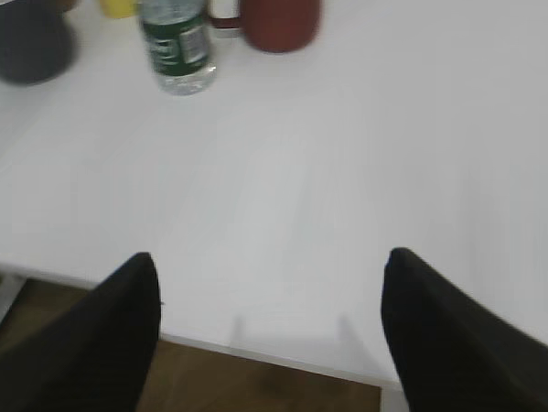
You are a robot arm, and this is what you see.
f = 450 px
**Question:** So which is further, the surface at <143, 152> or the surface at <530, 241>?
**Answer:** The surface at <143, 152> is the more distant one.

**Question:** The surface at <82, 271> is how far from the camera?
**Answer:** Its depth is about 0.312 m.

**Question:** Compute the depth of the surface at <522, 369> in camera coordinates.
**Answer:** Maybe 0.069 m.

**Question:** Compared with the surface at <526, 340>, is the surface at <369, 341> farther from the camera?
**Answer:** yes

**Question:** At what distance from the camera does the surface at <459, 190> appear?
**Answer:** Depth: 0.333 m.

